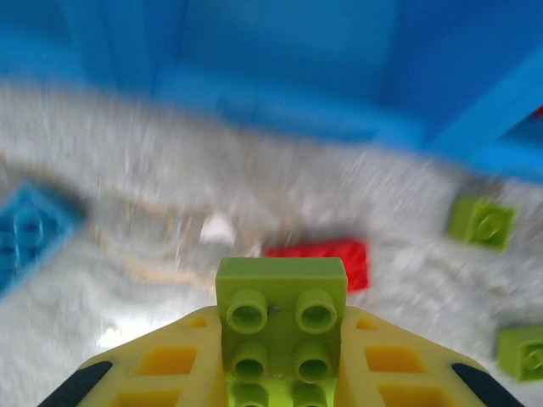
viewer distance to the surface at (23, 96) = 17.7 cm.
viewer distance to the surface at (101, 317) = 19.8 cm.
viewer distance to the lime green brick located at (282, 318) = 8.2 cm.
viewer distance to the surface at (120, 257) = 19.6 cm.
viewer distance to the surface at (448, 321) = 24.4 cm.
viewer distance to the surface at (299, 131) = 16.3 cm.
